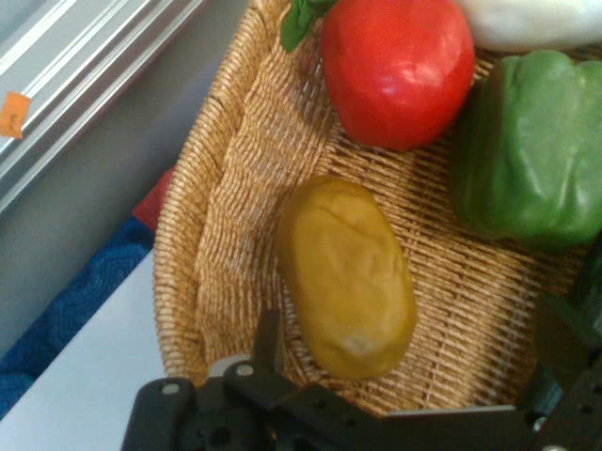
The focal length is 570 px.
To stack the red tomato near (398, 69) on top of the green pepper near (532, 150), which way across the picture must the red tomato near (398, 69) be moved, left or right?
right

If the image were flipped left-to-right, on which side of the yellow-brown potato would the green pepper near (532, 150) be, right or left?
left

